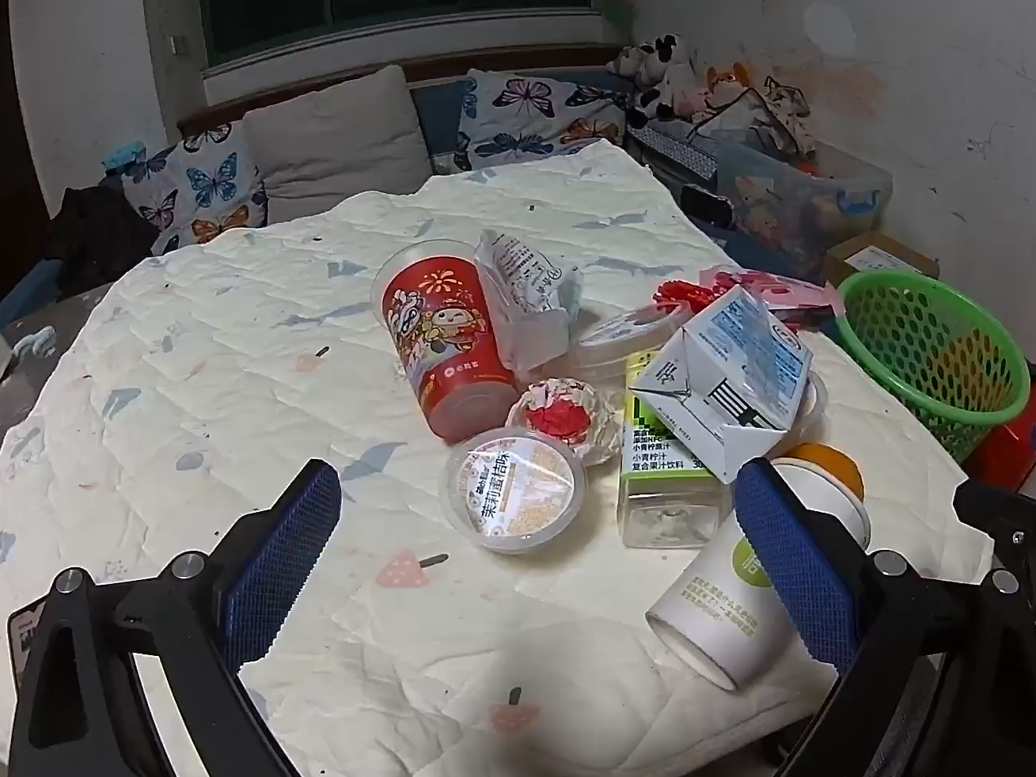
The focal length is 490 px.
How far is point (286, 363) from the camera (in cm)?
36.5
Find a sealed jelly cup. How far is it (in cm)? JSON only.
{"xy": [514, 488], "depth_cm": 22.8}
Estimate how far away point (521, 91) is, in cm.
155.9
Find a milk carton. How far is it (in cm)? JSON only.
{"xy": [732, 385], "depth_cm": 18.3}
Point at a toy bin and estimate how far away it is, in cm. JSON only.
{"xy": [803, 199], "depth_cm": 93.4}
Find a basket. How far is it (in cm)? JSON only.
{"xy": [930, 350], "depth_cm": 49.5}
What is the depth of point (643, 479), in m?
0.209
